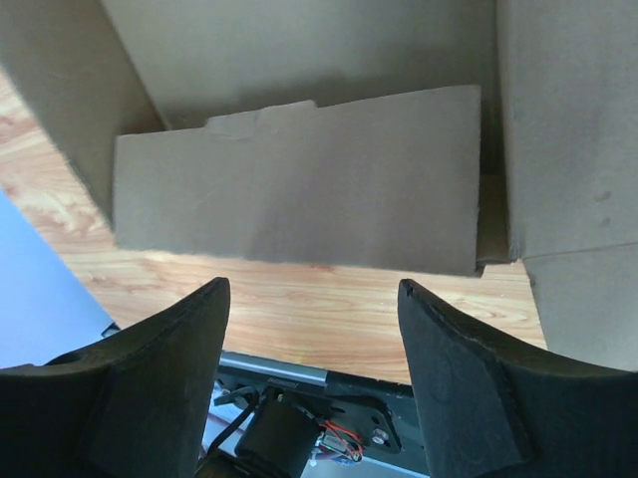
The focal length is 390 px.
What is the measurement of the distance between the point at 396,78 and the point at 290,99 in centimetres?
5.1

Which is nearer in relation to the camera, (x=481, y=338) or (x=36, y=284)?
(x=481, y=338)

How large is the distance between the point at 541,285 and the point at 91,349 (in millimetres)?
120

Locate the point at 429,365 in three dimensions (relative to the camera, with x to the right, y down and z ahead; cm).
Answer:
(3.2, 3.7, 11.0)

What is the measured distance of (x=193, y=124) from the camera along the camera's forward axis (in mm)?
217

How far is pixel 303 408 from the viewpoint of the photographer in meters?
0.34

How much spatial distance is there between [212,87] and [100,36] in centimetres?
6.2

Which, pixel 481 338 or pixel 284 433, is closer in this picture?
pixel 481 338

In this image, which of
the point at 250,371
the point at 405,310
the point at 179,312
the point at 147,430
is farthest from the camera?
the point at 250,371

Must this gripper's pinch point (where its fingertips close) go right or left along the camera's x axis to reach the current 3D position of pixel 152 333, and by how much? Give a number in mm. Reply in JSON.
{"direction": "left", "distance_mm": 33}

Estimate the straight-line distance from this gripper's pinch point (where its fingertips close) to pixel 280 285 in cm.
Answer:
12.8

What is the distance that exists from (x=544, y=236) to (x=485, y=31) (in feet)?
0.25

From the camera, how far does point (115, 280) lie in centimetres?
39.9

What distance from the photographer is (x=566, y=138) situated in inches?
3.53

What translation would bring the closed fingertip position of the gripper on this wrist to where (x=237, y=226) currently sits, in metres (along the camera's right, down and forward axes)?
(-0.026, -0.024, 0.013)

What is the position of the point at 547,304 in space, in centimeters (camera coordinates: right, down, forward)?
(7.0, 2.1, 11.7)

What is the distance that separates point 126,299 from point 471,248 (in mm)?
400

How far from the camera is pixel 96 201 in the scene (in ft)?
0.64

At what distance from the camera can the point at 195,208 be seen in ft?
0.57

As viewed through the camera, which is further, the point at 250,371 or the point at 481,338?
the point at 250,371

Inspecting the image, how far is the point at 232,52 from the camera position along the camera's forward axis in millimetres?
178

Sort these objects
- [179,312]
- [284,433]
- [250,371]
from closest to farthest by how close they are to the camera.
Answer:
[179,312] < [284,433] < [250,371]

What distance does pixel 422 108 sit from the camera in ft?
0.42

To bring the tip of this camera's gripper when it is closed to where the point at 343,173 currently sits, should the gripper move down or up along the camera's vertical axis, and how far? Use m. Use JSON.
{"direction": "up", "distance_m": 0.042}

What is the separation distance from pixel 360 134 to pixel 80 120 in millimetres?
141

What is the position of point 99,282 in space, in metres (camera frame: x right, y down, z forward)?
(-0.238, 0.050, 0.422)

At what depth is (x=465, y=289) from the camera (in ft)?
0.67
